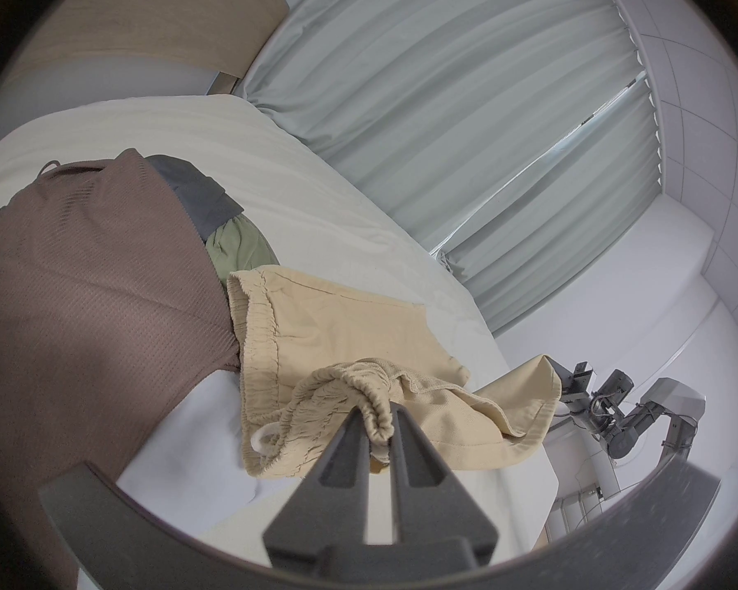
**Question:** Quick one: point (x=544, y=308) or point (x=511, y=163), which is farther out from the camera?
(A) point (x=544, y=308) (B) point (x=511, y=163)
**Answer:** A

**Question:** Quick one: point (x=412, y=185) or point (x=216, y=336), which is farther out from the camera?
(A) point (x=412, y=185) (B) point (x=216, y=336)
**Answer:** A

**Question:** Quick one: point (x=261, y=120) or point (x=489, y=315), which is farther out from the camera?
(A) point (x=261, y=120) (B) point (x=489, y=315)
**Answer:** B

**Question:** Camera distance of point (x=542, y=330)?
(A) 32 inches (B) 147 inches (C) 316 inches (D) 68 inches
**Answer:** D

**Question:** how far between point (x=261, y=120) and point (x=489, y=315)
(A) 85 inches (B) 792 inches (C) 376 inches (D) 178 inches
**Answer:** A

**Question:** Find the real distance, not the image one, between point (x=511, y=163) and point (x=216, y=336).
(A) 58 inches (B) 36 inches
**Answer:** A

